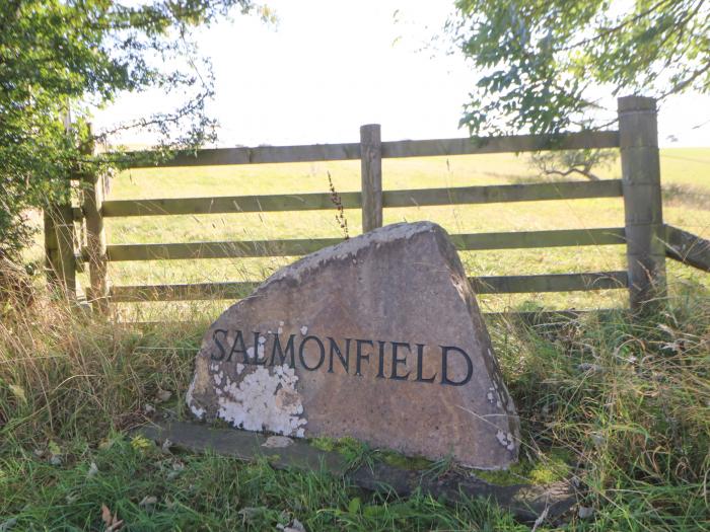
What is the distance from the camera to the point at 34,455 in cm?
352

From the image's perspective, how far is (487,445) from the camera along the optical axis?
10.2 ft

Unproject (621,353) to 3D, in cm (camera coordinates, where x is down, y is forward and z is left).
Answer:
(50, 365, -153)

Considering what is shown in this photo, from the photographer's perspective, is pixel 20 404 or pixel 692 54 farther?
pixel 692 54

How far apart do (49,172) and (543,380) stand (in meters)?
4.09

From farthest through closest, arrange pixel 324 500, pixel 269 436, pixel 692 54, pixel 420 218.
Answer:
pixel 420 218 → pixel 692 54 → pixel 269 436 → pixel 324 500

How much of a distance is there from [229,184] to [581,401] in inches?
616

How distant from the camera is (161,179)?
17703 millimetres

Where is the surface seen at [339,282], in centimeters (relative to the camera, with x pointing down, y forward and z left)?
(9, 353, 9)

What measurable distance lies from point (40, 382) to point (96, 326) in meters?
0.58

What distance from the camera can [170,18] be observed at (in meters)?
5.59

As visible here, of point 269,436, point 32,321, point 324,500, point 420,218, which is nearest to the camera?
point 324,500

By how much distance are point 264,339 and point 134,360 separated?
103 cm

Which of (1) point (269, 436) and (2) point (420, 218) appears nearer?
(1) point (269, 436)

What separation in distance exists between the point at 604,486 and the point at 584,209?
15229mm

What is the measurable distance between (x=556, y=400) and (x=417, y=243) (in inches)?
45.3

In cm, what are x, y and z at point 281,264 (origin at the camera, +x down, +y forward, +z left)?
(-1, 542, 62)

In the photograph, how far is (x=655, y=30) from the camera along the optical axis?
5.22 meters

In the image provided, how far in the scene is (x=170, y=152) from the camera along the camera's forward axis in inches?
221

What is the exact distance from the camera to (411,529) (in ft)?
9.05

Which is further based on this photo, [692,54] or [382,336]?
[692,54]

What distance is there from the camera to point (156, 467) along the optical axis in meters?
3.35

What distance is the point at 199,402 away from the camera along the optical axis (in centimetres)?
383
